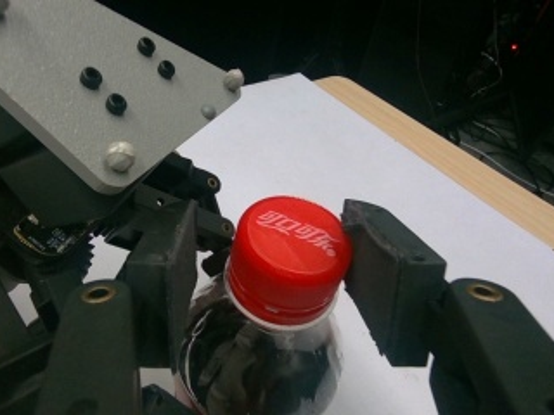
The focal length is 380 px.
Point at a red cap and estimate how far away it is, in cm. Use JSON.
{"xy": [291, 249], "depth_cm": 9.1}
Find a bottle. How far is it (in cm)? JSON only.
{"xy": [260, 353], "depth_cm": 11.2}
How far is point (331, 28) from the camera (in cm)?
144.5
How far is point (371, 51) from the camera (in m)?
1.524
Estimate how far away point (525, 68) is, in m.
1.531
